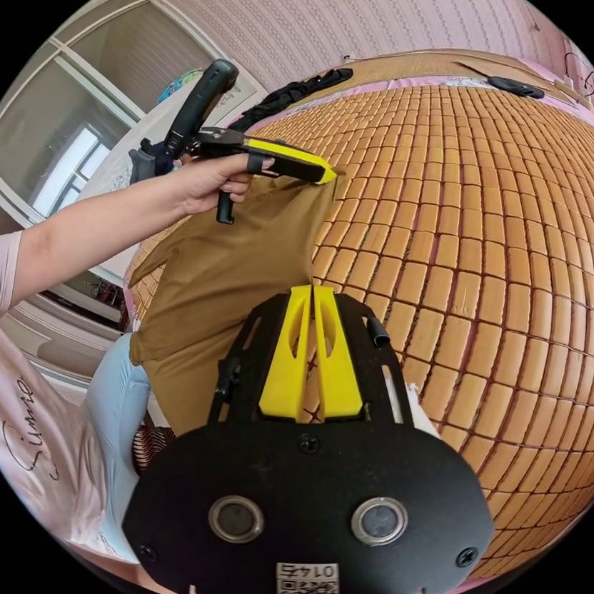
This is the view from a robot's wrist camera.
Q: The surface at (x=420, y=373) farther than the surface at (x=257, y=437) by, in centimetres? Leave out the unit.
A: 7.6
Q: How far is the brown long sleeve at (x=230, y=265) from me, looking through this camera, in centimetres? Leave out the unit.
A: 30.2
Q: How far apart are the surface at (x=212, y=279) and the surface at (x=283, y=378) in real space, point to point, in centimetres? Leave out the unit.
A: 28.2
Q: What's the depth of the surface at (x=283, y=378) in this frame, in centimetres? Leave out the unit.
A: 6.9
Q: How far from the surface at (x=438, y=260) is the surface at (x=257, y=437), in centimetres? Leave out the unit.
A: 17.7
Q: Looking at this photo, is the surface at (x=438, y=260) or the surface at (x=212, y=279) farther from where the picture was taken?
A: surface at (x=212, y=279)
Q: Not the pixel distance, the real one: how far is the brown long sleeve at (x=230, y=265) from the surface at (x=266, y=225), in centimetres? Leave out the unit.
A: 8.2
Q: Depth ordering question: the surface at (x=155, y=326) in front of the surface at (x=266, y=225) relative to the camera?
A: Nope
